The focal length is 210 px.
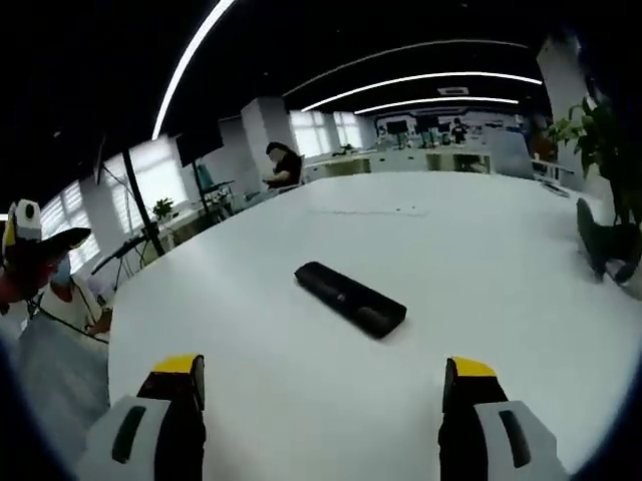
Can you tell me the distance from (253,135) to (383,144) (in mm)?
2311

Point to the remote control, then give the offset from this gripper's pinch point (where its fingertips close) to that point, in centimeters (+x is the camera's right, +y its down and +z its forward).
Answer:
(350,298), offset (1.7, -1.1, 8.3)

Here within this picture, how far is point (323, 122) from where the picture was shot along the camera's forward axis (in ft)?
13.715

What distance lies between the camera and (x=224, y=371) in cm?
17.4

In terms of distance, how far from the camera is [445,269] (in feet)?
0.778

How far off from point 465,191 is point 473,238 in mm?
312

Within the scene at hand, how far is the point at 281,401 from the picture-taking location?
5.52 inches

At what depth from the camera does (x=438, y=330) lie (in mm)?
166

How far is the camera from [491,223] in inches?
11.99

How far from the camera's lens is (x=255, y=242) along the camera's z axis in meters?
0.472

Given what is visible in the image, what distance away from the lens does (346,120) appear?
14.429 feet

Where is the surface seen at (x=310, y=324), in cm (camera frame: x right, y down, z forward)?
(-1.2, 7.3, 21.5)

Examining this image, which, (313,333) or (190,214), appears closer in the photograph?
(313,333)

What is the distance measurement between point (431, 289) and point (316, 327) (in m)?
0.135

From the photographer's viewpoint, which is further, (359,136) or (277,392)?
(359,136)

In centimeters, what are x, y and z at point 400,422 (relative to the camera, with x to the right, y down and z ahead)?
(5.5, 11.7, 10.5)

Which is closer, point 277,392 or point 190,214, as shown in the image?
point 277,392

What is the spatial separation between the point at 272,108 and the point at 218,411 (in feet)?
13.187

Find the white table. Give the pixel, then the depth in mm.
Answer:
[251,381], 161 mm
